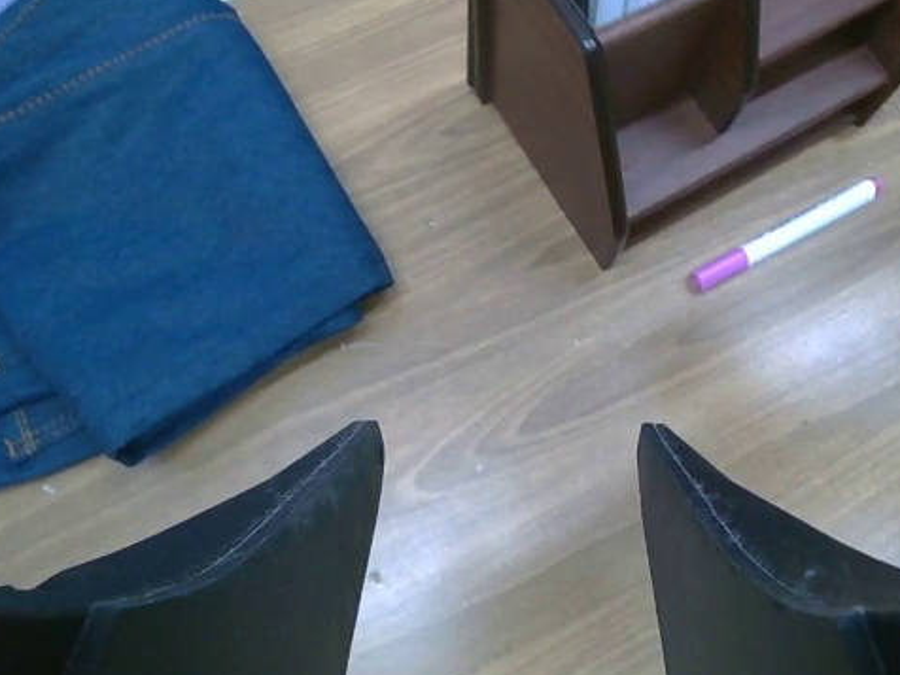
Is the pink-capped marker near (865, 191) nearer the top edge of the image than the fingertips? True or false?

True.

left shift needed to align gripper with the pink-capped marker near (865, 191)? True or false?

False

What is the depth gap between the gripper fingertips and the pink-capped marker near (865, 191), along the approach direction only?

Estimated 246 millimeters.

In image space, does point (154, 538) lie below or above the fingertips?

In the photo, point (154, 538) is below the fingertips.

